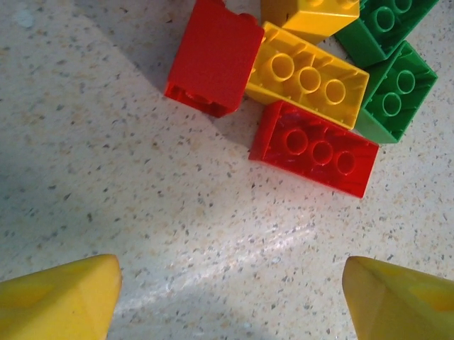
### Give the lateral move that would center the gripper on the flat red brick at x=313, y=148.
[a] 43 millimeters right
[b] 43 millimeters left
a

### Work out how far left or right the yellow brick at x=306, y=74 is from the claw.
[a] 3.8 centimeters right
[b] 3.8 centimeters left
a

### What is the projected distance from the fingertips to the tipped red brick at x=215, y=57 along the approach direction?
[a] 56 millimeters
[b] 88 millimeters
a

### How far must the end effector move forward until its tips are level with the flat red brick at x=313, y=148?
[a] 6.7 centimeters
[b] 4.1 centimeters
a

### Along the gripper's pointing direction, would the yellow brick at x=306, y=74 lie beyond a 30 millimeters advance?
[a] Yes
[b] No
a

